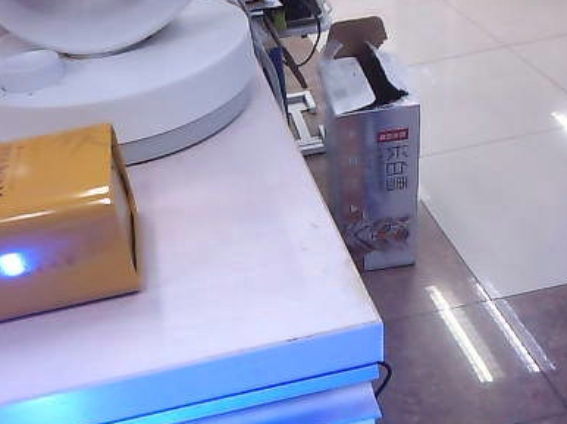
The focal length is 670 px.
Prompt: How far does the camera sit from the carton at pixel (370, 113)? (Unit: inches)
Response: 49.2 inches

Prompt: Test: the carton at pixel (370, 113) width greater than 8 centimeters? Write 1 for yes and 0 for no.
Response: 1

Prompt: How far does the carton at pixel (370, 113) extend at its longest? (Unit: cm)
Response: 52.6 centimeters

